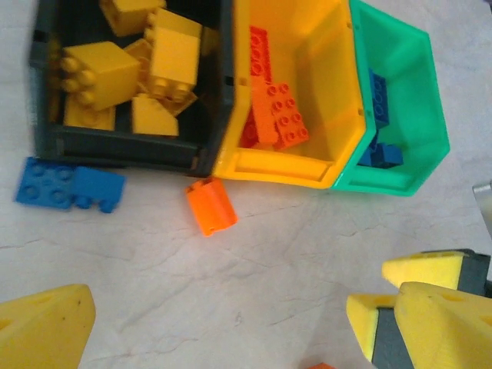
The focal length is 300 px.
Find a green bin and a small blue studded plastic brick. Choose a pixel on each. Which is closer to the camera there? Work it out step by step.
Green bin: pixel (393, 49), depth ~ 35.3 cm
Small blue studded plastic brick: pixel (44, 184), depth ~ 19.9 cm
Compare the depths: 19.9 < 35.3
Closer to the camera: small blue studded plastic brick
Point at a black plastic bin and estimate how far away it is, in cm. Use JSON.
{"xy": [58, 32], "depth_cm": 18.4}
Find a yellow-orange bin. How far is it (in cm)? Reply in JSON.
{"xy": [310, 31], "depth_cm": 32.8}
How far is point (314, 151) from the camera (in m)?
0.300
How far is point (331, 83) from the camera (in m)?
0.295
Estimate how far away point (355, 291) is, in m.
0.317
